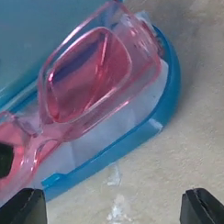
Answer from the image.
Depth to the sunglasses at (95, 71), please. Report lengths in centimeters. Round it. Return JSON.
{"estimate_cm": 17}
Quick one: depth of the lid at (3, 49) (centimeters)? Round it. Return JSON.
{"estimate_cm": 17}
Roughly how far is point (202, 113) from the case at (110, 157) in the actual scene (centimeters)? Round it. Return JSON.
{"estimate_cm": 5}
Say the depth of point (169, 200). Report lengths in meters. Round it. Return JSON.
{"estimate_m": 0.17}
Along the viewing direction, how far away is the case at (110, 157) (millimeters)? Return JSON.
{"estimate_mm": 189}
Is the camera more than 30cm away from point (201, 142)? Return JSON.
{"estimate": false}
